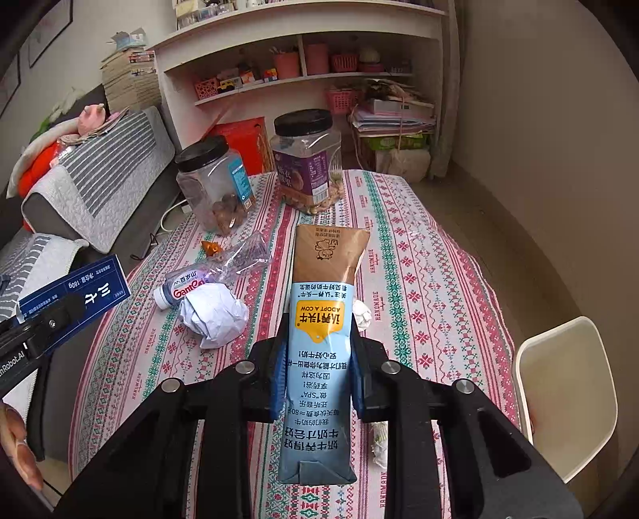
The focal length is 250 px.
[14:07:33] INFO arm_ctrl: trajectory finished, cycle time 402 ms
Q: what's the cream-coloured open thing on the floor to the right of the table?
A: it looks like an empty plastic bin.
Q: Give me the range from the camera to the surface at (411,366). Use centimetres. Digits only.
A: 23.6
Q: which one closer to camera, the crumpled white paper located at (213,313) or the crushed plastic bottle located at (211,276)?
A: crumpled white paper
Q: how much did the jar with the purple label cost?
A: can't tell from the photo
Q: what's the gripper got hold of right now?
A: it's holding a blue and brown packet with a yellow patch on it.
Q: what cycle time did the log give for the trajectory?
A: the log gave a cycle time of 402 ms.
